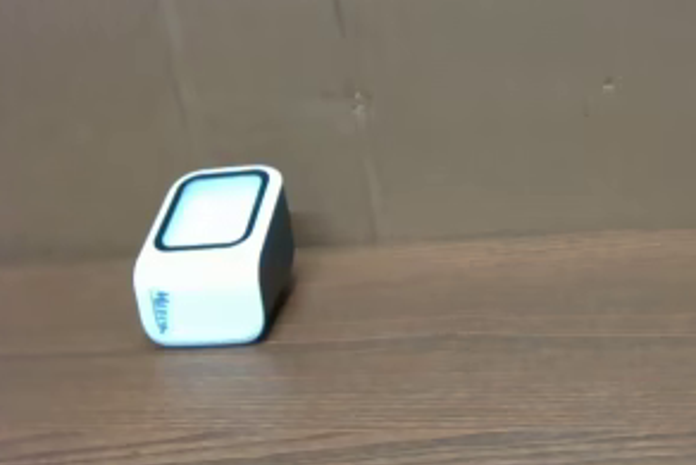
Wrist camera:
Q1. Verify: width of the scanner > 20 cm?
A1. No

